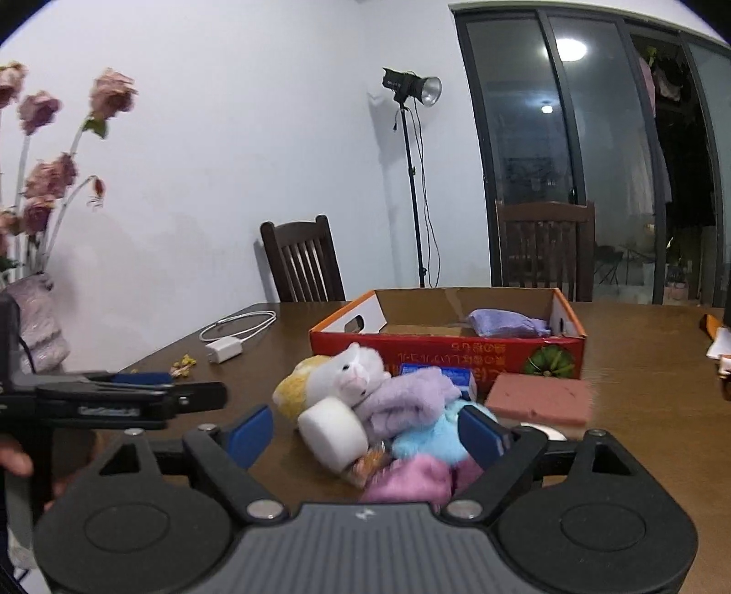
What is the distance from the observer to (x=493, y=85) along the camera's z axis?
154.9cm

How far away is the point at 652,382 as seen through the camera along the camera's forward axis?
30.4 cm

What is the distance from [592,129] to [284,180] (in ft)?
5.811

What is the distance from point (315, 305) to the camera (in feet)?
2.774

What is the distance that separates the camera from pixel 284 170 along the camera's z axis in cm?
106.0

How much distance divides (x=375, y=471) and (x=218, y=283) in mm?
740

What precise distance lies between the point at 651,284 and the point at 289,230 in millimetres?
2104

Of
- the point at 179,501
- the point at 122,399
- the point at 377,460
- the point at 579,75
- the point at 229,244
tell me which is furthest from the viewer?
the point at 579,75

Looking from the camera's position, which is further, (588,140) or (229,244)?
(588,140)

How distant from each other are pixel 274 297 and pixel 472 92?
1.659m

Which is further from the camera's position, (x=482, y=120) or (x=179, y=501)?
(x=482, y=120)

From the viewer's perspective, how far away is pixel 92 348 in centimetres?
50.7

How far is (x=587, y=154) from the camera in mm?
1487

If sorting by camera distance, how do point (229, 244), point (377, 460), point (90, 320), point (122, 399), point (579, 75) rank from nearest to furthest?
point (122, 399)
point (377, 460)
point (90, 320)
point (229, 244)
point (579, 75)

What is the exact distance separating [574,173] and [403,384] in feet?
6.379

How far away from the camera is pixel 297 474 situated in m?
0.276

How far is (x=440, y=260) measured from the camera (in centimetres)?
196.0

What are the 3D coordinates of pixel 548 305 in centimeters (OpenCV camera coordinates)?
(29.2, -4.0, 49.6)

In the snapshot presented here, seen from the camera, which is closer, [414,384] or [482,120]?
[414,384]

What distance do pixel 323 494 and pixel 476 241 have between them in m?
1.855

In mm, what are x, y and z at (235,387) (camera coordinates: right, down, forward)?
(-191, 81, 456)

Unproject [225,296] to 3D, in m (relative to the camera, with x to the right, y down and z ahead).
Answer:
(-0.390, -0.092, 0.866)

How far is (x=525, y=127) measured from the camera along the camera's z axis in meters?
1.595
